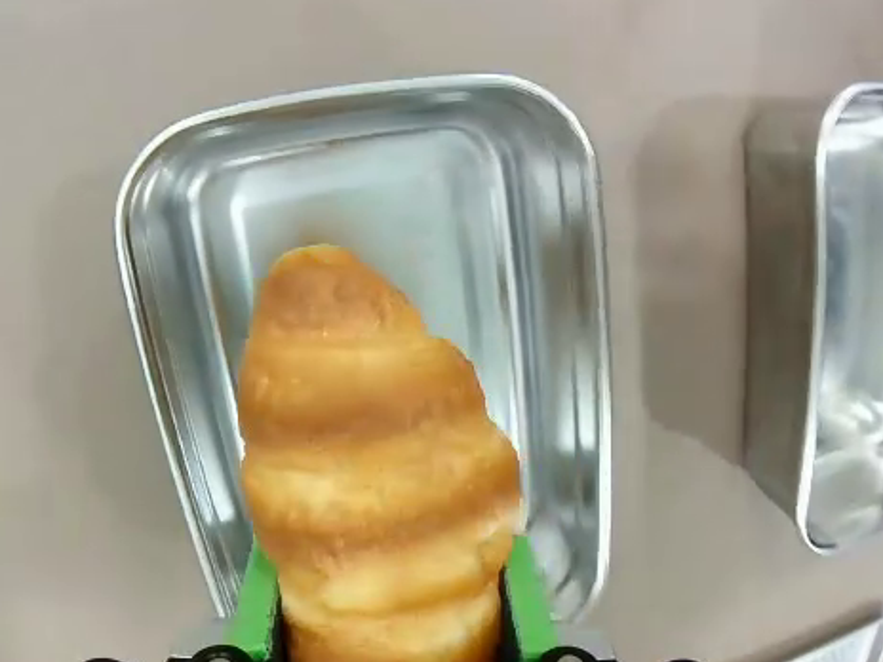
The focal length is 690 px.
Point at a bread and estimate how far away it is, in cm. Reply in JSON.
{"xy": [379, 472], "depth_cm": 11.3}
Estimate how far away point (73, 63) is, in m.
0.194
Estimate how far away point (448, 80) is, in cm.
16.0
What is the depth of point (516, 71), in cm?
21.6
